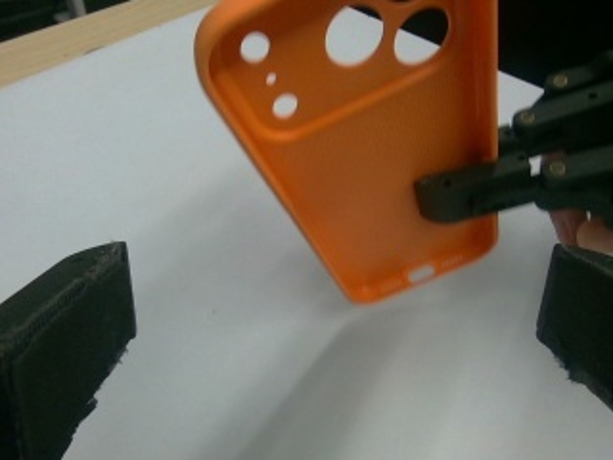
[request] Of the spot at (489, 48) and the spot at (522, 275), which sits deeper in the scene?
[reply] the spot at (522, 275)
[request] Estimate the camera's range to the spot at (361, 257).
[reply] roughly 0.186 m
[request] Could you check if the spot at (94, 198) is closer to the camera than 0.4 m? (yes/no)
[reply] yes
